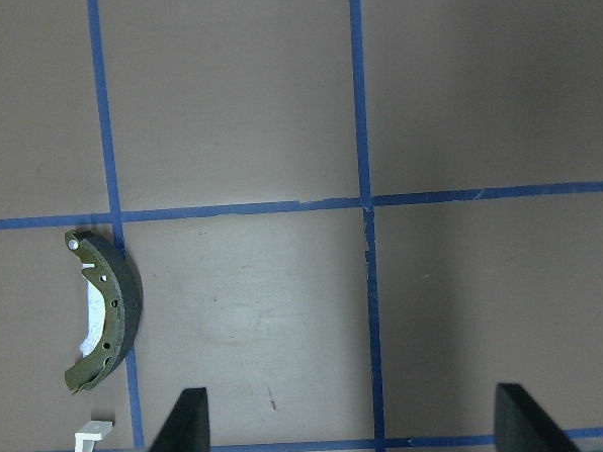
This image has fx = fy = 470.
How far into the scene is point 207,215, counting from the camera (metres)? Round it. Roughly 0.45 m.
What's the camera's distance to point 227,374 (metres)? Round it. Roughly 0.48 m.
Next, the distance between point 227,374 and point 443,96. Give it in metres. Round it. Roughly 0.34 m.
